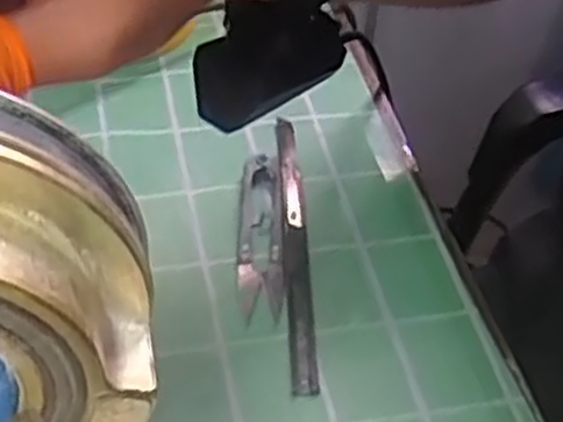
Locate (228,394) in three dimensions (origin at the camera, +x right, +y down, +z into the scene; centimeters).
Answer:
(-2.2, 7.6, 36.8)

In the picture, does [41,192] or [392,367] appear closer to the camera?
[41,192]

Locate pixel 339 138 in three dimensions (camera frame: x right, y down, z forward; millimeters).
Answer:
(31, -39, 484)

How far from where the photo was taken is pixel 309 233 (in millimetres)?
433

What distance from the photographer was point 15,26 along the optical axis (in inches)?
9.73

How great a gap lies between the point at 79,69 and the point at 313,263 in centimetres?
19.0

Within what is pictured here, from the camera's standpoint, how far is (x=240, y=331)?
391 millimetres

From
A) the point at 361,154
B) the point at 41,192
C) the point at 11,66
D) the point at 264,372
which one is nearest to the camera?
the point at 41,192

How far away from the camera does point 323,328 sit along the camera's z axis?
395mm

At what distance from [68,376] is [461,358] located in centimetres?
23.2

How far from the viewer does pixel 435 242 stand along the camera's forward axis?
433 mm

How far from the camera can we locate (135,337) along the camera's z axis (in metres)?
0.218

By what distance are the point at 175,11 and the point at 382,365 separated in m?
0.182

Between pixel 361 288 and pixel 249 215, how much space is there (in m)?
0.069

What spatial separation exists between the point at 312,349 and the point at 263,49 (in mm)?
130

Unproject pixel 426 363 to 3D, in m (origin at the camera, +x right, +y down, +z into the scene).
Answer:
(0.063, 0.066, 0.386)

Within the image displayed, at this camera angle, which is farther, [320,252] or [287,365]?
[320,252]

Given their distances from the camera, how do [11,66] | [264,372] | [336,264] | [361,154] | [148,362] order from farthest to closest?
[361,154] > [336,264] > [264,372] > [11,66] > [148,362]

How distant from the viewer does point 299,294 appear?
1.330ft

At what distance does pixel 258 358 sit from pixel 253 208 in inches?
3.51

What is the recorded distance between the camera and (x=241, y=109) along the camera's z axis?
0.357 metres

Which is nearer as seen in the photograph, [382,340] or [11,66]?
[11,66]

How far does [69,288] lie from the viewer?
18.7 cm
